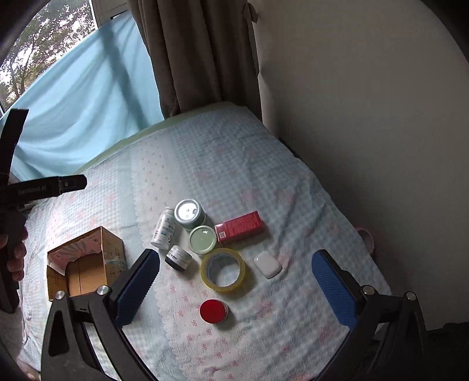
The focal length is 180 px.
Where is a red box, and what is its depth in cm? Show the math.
Position in the image: (246, 225)
Endpoints: (217, 235), (262, 220)
Size in the image = √((262 − 217)² + (235 − 220)²) = 47 px
Physical size ≈ 10.5 cm
Depth = focal length × physical size ÷ size in the image = 180 × 10.5 ÷ 47 = 40.2 cm
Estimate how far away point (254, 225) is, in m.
0.390
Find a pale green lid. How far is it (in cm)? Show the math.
Position in the image: (202, 237)
Endpoints: (189, 246), (215, 233)
Size in the image = √((215 − 189)² + (246 − 233)²) = 29 px
Physical size ≈ 6.7 cm
Depth = focal length × physical size ÷ size in the image = 180 × 6.7 ÷ 29 = 41.6 cm
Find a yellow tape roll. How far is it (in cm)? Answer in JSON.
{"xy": [215, 254], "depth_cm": 37.7}
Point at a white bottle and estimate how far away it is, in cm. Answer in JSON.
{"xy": [163, 233], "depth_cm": 40.4}
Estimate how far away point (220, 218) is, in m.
0.453
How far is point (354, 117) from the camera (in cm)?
38.8
